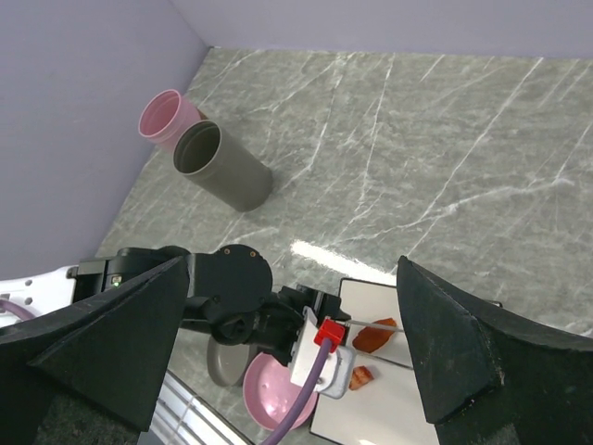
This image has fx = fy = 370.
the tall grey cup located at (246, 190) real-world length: 18.4 cm.
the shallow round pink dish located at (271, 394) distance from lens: 53.7 cm.
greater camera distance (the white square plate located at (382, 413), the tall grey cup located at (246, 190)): The tall grey cup.
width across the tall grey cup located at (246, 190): 9.4 cm.
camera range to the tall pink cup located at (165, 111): 73.7 cm.
